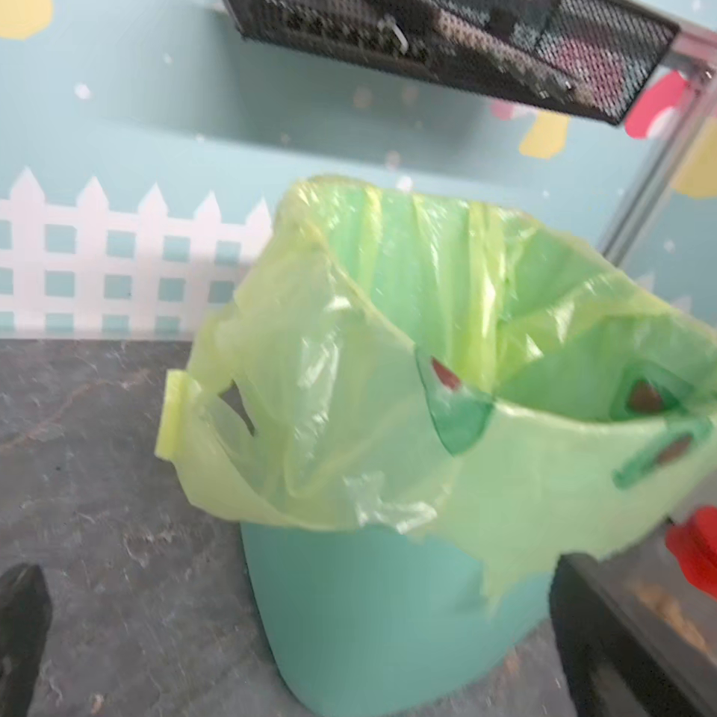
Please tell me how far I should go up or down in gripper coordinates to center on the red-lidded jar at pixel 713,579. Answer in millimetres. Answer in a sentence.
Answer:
For the arm to point straight at the red-lidded jar at pixel 713,579, its up/down shift in the gripper's own frame is 214 millimetres down.
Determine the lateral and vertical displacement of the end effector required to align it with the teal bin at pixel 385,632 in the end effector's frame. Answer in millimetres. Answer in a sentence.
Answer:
In gripper coordinates, pointing the fingers straight at the teal bin at pixel 385,632 calls for a shift of 44 millimetres right and 149 millimetres down.
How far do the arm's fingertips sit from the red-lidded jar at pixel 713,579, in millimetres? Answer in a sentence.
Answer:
The straight-line distance between the gripper tips and the red-lidded jar at pixel 713,579 is 389 millimetres.
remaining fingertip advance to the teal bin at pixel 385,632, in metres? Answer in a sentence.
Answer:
The approach depth from the fingertips to the teal bin at pixel 385,632 is about 0.087 metres.
